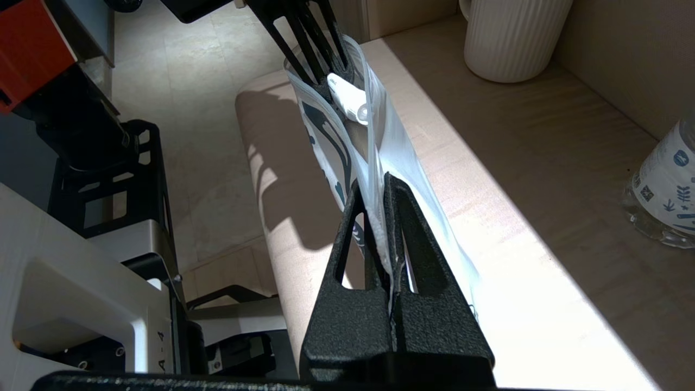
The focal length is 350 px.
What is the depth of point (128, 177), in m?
0.51
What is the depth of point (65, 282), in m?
0.26
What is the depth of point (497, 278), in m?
0.26
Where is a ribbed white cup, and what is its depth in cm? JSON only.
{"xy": [513, 38], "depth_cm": 33.3}
